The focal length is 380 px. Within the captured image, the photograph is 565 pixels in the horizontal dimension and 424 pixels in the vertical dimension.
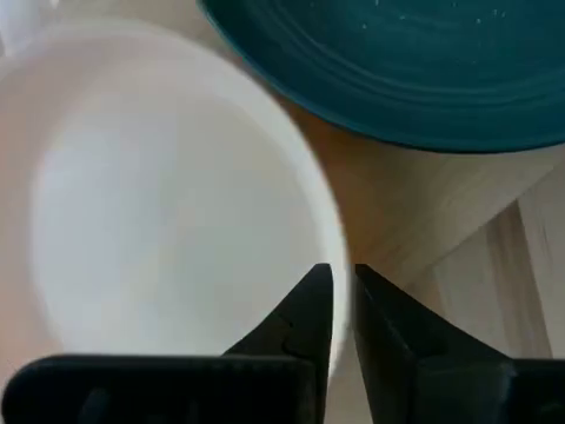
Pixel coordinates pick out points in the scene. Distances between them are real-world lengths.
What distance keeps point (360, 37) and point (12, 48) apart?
0.237 meters

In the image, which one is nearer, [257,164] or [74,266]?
[257,164]

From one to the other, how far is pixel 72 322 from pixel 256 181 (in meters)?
0.113

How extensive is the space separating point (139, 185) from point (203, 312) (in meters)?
0.060

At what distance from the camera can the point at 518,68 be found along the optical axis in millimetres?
123

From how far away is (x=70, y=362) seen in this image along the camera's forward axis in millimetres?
36

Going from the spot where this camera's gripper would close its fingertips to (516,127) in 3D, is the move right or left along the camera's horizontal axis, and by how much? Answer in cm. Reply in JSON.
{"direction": "right", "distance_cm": 5.3}

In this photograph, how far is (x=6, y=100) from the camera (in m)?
0.163

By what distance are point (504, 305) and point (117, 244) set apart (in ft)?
0.601

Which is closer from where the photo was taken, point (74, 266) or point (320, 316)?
point (320, 316)

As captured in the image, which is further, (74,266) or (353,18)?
(74,266)

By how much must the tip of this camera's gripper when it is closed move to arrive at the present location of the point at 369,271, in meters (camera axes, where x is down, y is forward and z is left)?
(-0.005, -0.012, -0.004)

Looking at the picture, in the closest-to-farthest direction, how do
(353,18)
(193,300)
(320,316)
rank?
(320,316)
(353,18)
(193,300)

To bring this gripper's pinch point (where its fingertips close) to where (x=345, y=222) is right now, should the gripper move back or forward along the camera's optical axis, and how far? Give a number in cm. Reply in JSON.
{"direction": "forward", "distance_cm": 4.6}

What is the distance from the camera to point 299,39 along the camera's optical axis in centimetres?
14.3

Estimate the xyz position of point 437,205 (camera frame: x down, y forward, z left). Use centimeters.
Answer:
(-0.2, 14.3, -6.0)

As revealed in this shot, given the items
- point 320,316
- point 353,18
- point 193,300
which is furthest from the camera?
point 193,300

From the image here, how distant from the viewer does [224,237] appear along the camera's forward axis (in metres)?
0.155

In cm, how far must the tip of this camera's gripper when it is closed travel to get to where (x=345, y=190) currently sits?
5.4

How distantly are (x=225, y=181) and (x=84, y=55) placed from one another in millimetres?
70

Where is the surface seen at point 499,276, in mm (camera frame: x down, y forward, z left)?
(31, 176, -105)

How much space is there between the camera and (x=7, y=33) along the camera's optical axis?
0.258m

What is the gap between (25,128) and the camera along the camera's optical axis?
6.75 inches

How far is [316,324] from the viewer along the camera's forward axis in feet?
0.223

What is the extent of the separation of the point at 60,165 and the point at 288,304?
0.148 meters

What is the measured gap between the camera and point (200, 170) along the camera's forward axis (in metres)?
0.155

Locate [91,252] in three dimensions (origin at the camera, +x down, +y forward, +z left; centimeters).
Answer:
(1.8, 17.8, 8.6)
